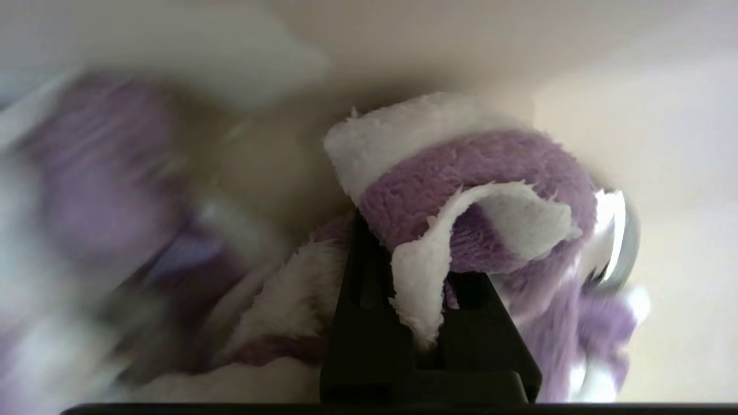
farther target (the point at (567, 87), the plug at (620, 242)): the plug at (620, 242)
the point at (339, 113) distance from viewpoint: 13.9 centimetres
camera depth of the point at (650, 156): 17.2 centimetres
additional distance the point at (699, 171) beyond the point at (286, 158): 4.0 centimetres
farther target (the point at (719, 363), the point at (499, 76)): the point at (719, 363)
